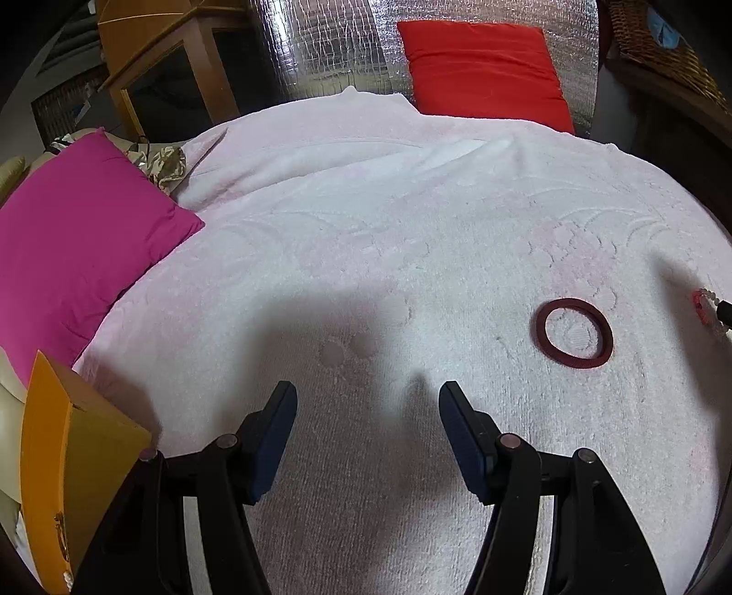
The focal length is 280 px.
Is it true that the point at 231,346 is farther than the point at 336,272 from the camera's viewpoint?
No

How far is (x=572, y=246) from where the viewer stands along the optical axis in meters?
0.174

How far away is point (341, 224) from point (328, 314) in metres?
0.101

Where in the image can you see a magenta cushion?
[77,238]

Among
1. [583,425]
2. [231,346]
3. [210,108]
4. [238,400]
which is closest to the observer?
[583,425]

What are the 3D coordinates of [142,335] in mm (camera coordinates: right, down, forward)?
(-216, 20, 208)

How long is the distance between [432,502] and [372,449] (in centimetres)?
4.0

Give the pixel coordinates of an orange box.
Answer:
(68, 471)

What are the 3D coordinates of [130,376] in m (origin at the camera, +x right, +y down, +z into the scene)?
(-0.208, 0.054, 0.179)

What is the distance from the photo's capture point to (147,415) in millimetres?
152

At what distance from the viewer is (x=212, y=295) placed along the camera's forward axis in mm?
218

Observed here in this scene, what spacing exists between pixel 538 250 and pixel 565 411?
0.121m

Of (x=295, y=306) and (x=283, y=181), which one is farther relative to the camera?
(x=283, y=181)

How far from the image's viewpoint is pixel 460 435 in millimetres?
87

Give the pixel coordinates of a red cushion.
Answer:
(481, 68)

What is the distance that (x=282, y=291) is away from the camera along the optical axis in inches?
7.94

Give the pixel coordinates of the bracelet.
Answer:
(698, 304)

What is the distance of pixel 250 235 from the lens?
0.268m

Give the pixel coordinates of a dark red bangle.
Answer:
(573, 332)

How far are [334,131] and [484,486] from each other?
44.2cm

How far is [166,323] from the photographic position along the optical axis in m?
0.209

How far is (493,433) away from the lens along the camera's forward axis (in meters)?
0.079
